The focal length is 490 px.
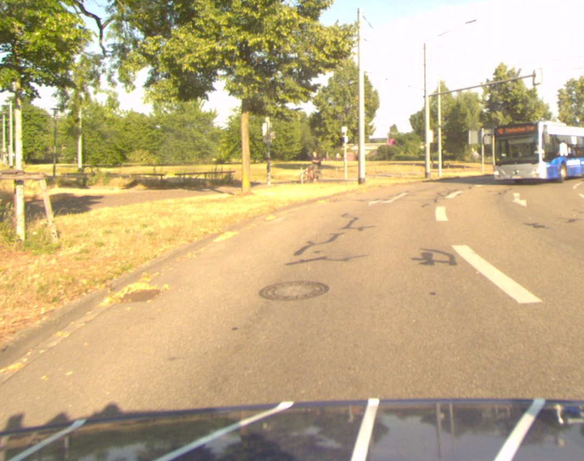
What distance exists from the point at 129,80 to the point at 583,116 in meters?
39.7

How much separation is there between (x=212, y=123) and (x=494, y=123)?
37783mm

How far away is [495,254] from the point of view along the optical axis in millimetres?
7672

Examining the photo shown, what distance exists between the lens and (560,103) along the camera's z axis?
144ft

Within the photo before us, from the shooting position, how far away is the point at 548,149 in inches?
844

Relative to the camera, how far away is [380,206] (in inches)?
599

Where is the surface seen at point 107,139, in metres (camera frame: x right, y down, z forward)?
(-20.65, -10.75, 59.87)

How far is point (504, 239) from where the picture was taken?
29.0 feet

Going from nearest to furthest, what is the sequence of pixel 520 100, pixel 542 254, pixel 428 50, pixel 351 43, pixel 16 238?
1. pixel 542 254
2. pixel 16 238
3. pixel 351 43
4. pixel 428 50
5. pixel 520 100

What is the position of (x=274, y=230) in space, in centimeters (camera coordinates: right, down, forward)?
(-31, -2, 1123)

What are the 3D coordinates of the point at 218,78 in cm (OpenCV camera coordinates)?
(-236, -506, 1632)

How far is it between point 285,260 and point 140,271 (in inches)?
82.2

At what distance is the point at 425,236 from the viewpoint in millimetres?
9586

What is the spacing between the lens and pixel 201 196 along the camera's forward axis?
20.2m

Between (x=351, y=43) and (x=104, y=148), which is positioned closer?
(x=351, y=43)

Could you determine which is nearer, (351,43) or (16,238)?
(16,238)

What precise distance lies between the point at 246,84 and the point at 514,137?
13630mm

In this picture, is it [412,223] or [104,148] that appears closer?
[412,223]

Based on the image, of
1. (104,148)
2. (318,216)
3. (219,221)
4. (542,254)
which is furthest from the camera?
(104,148)

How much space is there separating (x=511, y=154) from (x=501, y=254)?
18.3 metres

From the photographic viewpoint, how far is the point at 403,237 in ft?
31.7

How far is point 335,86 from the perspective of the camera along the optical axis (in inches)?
1471

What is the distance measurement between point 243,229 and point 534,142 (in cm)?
1631
